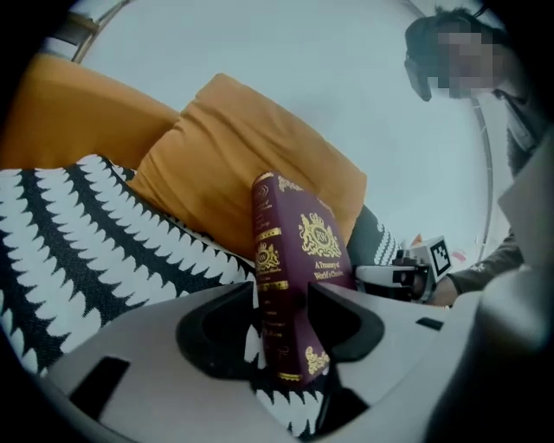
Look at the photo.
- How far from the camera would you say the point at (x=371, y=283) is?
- Its depth is about 170 millimetres.
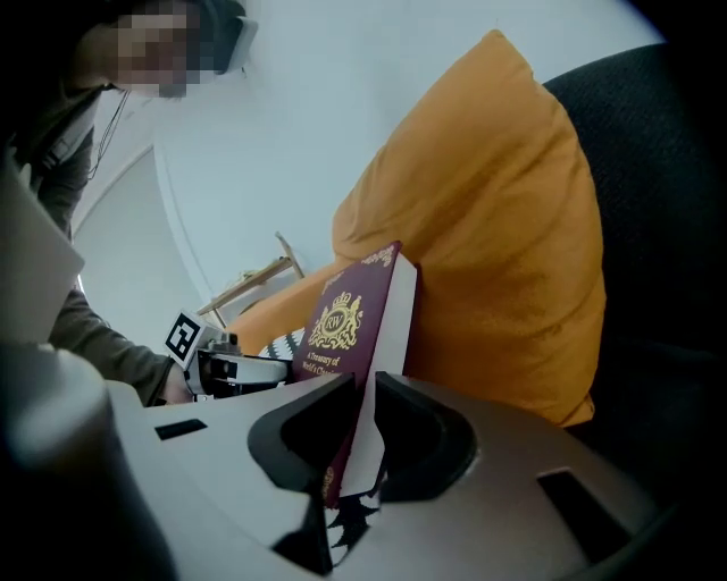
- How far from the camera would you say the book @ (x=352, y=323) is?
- Its depth is about 145 millimetres.
